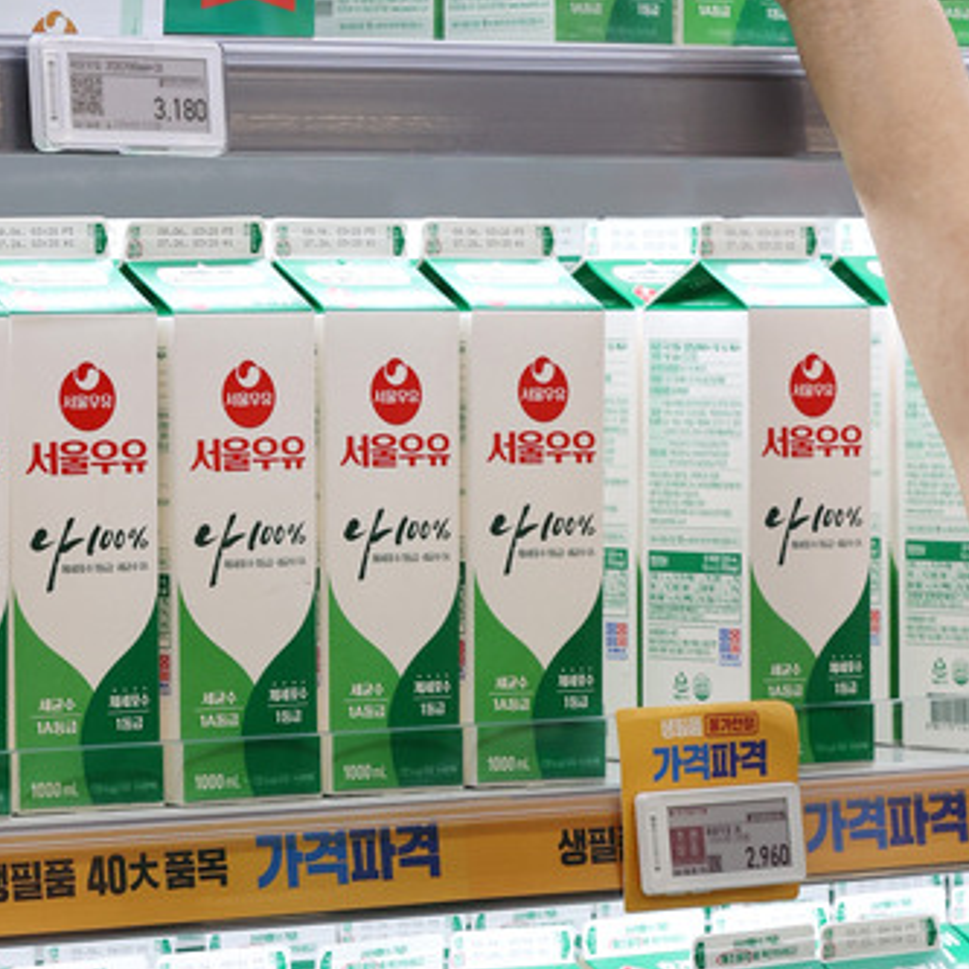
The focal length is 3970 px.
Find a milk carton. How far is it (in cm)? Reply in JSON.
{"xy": [80, 513], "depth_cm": 160.9}
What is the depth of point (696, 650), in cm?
173.7
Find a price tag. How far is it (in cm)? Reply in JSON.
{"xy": [126, 97], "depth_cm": 153.4}
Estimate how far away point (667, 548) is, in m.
1.750
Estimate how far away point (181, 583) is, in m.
1.627
